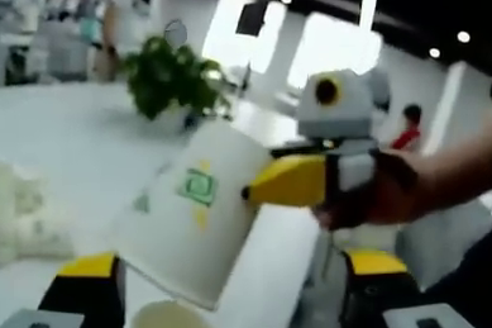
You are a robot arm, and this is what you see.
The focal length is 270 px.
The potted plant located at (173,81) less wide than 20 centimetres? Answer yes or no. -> no
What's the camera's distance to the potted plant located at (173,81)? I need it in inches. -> ~30.0 inches
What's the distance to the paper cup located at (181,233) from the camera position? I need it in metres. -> ~0.108 metres
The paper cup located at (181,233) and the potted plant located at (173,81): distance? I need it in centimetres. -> ~69.8 centimetres
